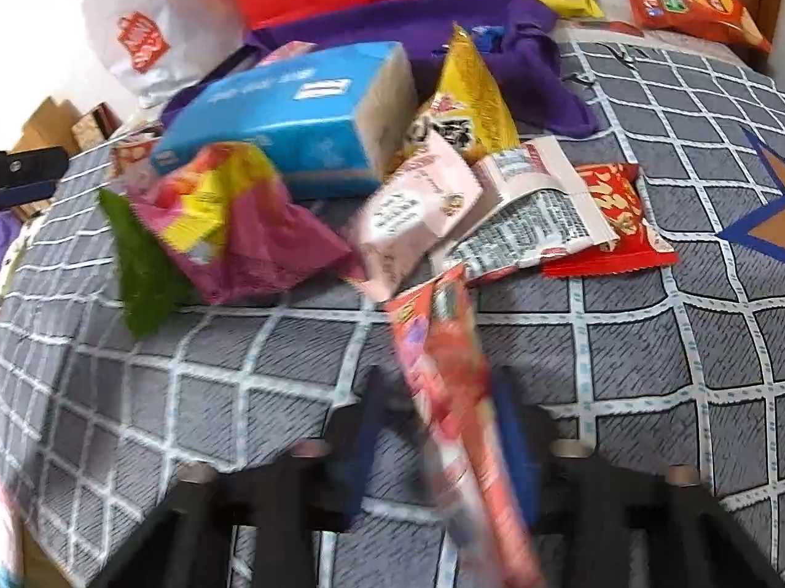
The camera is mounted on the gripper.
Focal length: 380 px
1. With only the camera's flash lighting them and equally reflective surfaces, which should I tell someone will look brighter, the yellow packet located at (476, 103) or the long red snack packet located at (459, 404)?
the long red snack packet
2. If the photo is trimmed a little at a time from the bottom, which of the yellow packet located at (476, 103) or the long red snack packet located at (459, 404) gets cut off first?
the long red snack packet
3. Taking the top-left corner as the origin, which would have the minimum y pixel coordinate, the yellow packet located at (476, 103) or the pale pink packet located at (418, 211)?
the yellow packet
